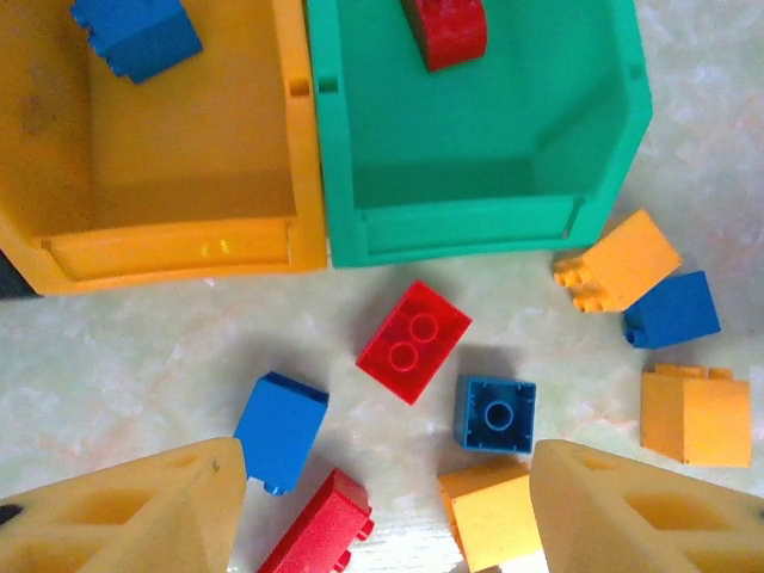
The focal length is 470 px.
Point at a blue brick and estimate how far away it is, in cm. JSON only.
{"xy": [284, 411], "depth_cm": 19.6}
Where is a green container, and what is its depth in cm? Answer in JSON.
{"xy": [499, 152], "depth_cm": 24.2}
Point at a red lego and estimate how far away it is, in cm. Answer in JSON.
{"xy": [423, 328], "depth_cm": 21.5}
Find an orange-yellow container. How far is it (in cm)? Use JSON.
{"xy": [176, 176], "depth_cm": 22.8}
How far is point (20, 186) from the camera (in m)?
0.171
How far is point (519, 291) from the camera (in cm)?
24.0
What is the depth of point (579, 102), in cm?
19.9
